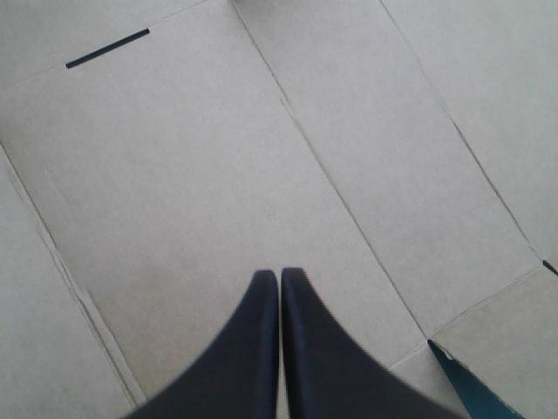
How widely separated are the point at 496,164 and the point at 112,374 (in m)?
0.300

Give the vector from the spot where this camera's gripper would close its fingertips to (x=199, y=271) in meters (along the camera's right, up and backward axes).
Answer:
(-0.052, -0.023, -0.164)

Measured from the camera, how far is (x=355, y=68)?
320 mm

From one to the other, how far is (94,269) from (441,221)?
0.780 feet

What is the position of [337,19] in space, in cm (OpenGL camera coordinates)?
(4.7, 12.6, -32.4)

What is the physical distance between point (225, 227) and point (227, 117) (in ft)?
0.253

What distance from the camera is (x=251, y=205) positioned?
0.968 ft

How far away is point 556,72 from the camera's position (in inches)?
13.45

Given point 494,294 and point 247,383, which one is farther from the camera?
point 494,294

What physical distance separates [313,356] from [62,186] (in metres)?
0.254

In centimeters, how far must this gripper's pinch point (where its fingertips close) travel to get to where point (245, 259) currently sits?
17.1

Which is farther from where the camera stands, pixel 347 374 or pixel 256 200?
pixel 256 200

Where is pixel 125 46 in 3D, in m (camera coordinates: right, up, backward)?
(-0.104, 0.098, -0.301)

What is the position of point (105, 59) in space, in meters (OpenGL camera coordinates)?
(-0.117, 0.088, -0.298)

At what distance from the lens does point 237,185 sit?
296 millimetres

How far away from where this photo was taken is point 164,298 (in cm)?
27.9

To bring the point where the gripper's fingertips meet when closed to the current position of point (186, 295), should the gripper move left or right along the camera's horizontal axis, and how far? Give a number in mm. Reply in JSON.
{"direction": "left", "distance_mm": 60}

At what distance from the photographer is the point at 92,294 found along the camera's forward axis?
0.898ft

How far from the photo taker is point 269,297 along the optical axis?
0.098m

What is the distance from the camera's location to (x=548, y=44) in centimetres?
34.5

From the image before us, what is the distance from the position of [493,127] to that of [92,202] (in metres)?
0.291

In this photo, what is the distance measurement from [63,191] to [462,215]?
10.80 inches

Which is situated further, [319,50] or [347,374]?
[319,50]

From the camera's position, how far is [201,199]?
0.292 metres

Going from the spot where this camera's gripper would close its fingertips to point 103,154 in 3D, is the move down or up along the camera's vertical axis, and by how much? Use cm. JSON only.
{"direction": "up", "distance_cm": 5.4}
